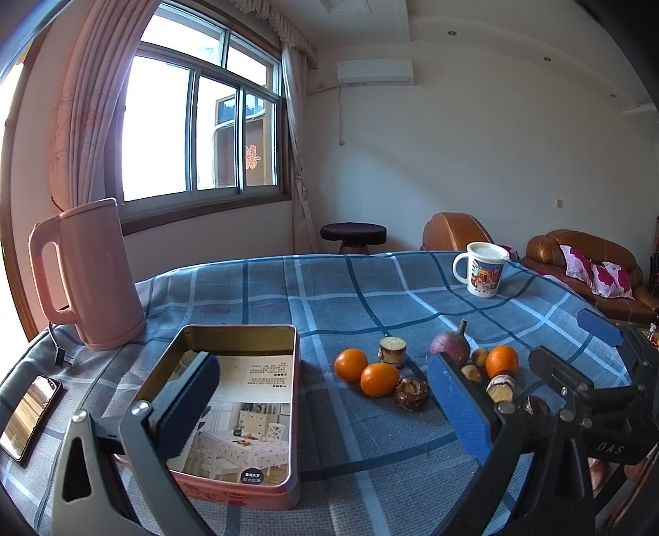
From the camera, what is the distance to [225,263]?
0.481 meters

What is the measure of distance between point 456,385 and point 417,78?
2.868m

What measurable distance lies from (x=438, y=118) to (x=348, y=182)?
118.3cm

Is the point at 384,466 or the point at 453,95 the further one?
the point at 453,95

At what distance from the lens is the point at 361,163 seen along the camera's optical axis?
2341mm

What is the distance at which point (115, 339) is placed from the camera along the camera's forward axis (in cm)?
29.0

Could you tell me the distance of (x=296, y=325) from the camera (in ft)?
1.219

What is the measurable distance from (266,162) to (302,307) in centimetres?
213.3

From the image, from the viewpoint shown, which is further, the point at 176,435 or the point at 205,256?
the point at 205,256

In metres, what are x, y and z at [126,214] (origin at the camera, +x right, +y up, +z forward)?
(-0.927, 0.322, 0.897)

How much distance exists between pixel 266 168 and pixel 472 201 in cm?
203.2

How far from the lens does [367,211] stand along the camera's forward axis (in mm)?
2500

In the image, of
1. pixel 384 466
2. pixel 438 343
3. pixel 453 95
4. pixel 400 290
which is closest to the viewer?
pixel 384 466

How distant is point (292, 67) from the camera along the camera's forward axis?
5.552ft

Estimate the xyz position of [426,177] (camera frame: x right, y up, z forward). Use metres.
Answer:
(1.028, 1.034, 2.175)

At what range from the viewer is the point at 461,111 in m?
1.787

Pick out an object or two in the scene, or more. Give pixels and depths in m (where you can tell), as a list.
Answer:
- phone (29, 417)
- pink kettle (88, 271)
- pink open tin box (263, 492): 0.110 m

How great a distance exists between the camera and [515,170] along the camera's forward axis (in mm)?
1801
